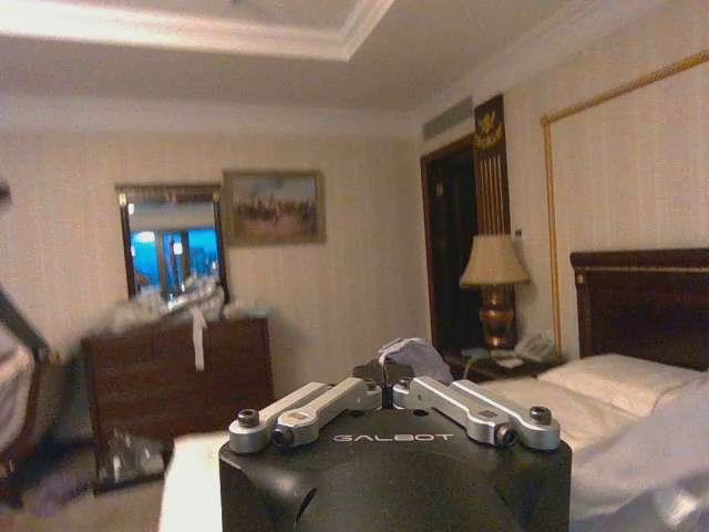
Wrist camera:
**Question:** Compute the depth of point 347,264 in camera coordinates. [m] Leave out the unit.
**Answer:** 3.91

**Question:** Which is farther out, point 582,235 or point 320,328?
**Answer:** point 320,328

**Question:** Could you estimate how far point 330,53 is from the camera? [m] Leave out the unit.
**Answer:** 2.76

